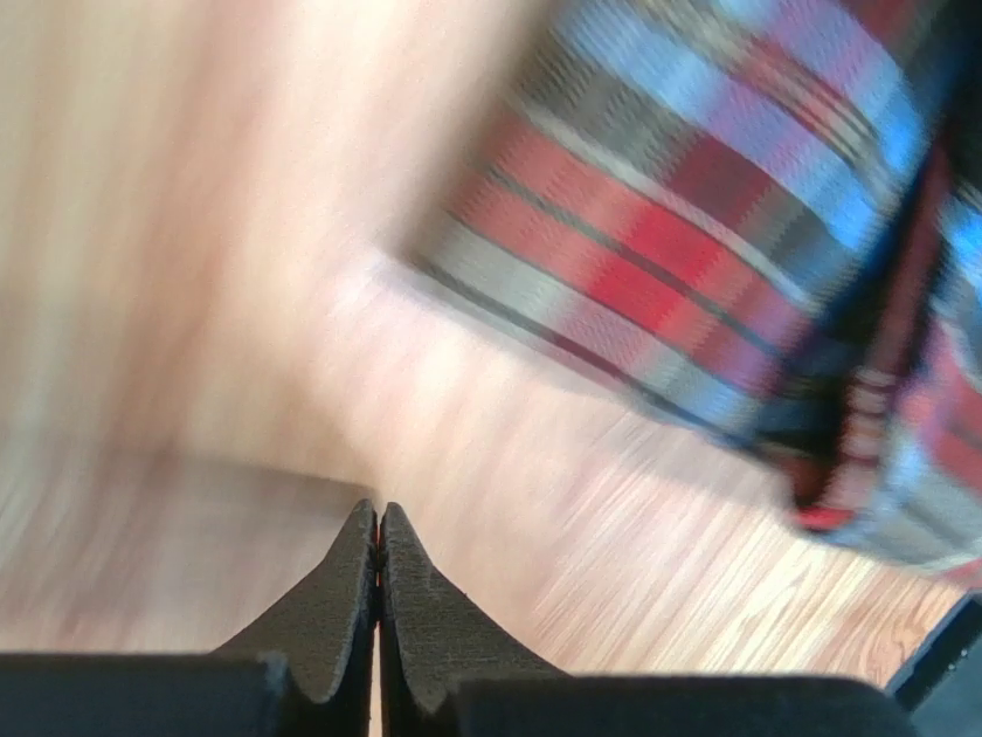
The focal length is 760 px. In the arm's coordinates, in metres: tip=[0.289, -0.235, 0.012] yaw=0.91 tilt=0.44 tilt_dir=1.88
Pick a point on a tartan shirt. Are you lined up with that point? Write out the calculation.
Tartan shirt: at (766, 228)
Going straight down, the gripper lands at: (371, 508)
Gap right in the picture ≈ 0.070 m
Gap up in the picture ≈ 0.055 m
Picture right, in the arm's axes = (cos(yaw), sin(yaw)) = (cos(0.91), sin(0.91)) = (0.614, 0.790)
Picture up, in the arm's axes = (-sin(yaw), cos(yaw)) = (-0.790, 0.614)
Move = gap right × picture right + gap up × picture up = 0.070 × (0.614, 0.790) + 0.055 × (-0.790, 0.614) = (0.000, 0.089) m
New position = tip + move = (0.289, -0.235) + (0.000, 0.089) = (0.289, -0.146) m
Length of the move = √(0.000² + 0.089²) = 0.089 m
Lined up (within 0.02 m)? 0.089 ≥ 0.02, so no
